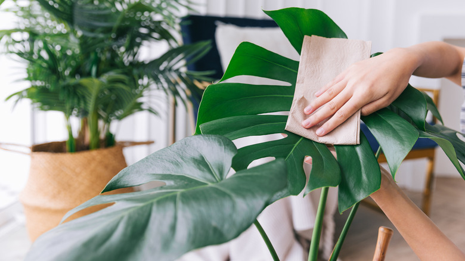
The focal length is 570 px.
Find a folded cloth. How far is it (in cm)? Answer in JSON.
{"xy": [318, 75], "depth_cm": 90.0}
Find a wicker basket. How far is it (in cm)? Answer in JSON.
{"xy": [66, 182], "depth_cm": 167.0}
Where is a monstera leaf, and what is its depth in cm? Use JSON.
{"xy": [267, 99], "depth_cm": 91.9}
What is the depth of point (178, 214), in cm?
65.8
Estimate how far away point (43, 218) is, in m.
1.689
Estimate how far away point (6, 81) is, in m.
2.038
